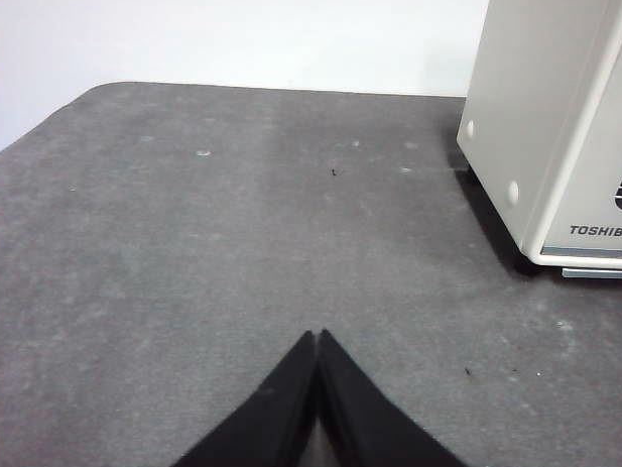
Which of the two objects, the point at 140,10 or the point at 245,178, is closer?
the point at 245,178

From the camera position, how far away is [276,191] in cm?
44.2

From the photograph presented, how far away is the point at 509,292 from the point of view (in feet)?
1.07

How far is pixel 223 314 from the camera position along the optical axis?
30.0 cm

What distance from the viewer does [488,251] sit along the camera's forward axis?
0.37 metres

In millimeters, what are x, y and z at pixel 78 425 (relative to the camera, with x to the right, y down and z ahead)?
(-116, 96, 231)

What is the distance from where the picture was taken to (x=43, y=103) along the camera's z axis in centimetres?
72.9

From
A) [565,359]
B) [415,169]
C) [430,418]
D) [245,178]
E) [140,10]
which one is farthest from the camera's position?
[140,10]

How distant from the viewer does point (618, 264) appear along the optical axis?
0.31 meters

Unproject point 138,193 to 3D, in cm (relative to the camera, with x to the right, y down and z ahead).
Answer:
(-16.0, -3.8, 42.9)

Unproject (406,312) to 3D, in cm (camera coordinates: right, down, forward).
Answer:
(6.4, 5.3, 30.7)

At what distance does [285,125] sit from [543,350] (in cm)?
41.3

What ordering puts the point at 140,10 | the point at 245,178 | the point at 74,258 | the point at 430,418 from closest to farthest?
the point at 430,418
the point at 74,258
the point at 245,178
the point at 140,10

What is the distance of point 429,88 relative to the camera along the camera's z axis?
71.3 cm

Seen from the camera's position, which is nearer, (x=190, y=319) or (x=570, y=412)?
(x=570, y=412)

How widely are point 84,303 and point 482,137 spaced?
0.34 meters

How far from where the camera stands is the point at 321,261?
1.151 feet

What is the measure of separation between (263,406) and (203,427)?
169mm

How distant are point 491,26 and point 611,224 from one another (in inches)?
8.04

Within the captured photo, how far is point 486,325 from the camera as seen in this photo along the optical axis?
0.30m

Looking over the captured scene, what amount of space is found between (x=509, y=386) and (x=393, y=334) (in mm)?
71

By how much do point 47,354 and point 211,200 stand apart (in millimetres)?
194

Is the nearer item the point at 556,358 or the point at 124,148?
the point at 556,358
